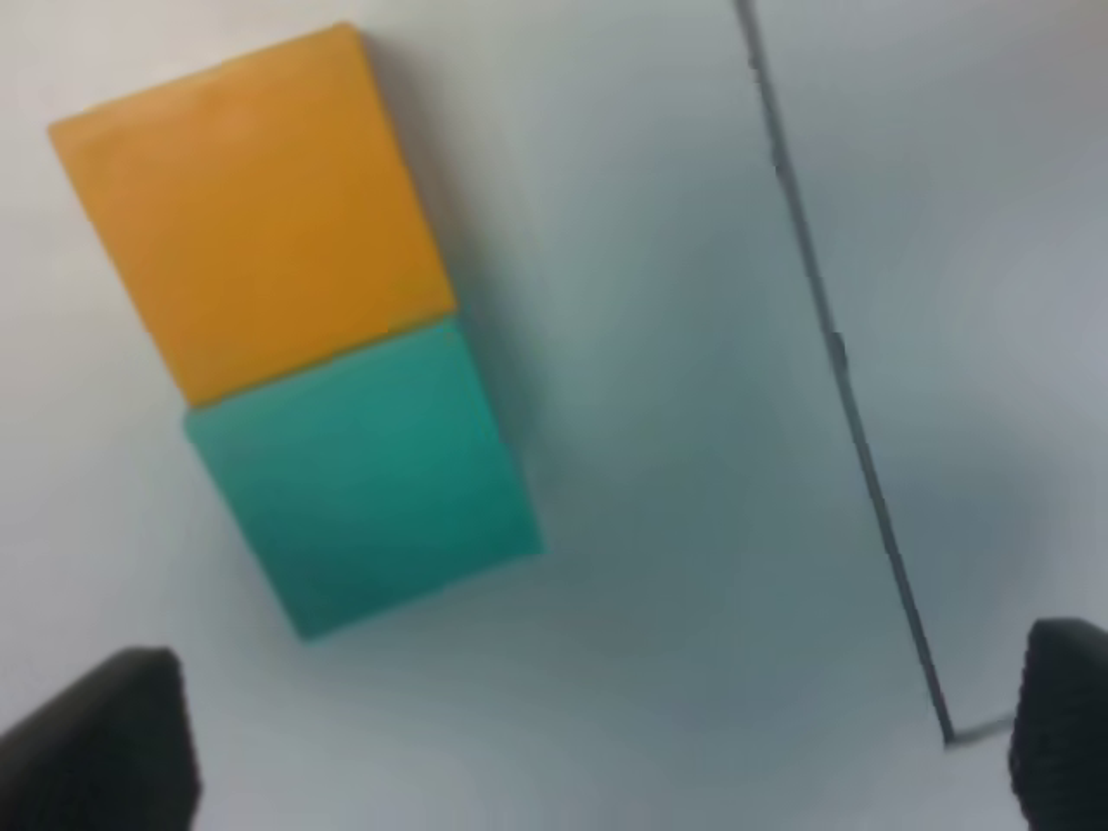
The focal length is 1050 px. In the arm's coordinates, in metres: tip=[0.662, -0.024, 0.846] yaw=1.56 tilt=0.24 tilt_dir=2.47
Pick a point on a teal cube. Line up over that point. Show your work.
Teal cube: pixel (364, 471)
Spot straight below the gripper: (514, 535)
Gap right in the picture ~ -0.023 m
Gap up in the picture ~ 0.012 m
Picture right, in the arm's axes = (cos(yaw), sin(yaw)) = (cos(1.56), sin(1.56)) = (0.011, 1.000)
Picture up, in the arm's axes = (-sin(yaw), cos(yaw)) = (-1.000, 0.011)
Move = gap right * picture right + gap up * picture up = -0.023 * (0.011, 1.000) + 0.012 * (-1.000, 0.011) = (-0.012, -0.023) m
Goal = tip + move = (0.662, -0.024) + (-0.012, -0.023) = (0.650, -0.047) m
Distance to move = sqrt((-0.012)**2 + (-0.023)**2) = 0.026 m
Lined up to begin with (within 0.02 m)? 0.026 >= 0.02, so no
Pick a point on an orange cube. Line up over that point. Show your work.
Orange cube: pixel (248, 194)
Spot straight below the gripper: (514, 535)
Gap right in the picture ~ -0.038 m
Gap up in the picture ~ 0.053 m
Picture right, in the arm's axes = (cos(yaw), sin(yaw)) = (cos(1.56), sin(1.56)) = (0.011, 1.000)
Picture up, in the arm's axes = (-sin(yaw), cos(yaw)) = (-1.000, 0.011)
Move = gap right * picture right + gap up * picture up = -0.038 * (0.011, 1.000) + 0.053 * (-1.000, 0.011) = (-0.053, -0.037) m
Goal = tip + move = (0.662, -0.024) + (-0.053, -0.037) = (0.609, -0.061) m
Distance to move = sqrt((-0.053)**2 + (-0.037)**2) = 0.065 m
Lined up to begin with (within 0.02 m)? 0.065 >= 0.02, so no
